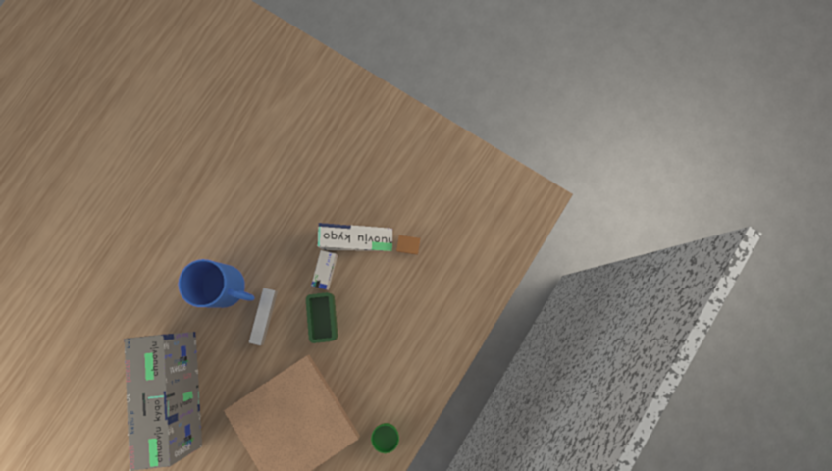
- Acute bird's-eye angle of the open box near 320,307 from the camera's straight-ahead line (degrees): 6°
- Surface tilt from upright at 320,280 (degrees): 90°
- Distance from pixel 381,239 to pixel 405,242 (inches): 1.8 inches
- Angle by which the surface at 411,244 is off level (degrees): 0°
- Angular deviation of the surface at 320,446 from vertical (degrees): 90°
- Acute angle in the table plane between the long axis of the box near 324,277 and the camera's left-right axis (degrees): 76°
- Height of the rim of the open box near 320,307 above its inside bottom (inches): 1.0 inches
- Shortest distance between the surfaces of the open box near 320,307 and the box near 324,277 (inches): 0.2 inches
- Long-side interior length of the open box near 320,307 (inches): 2.9 inches
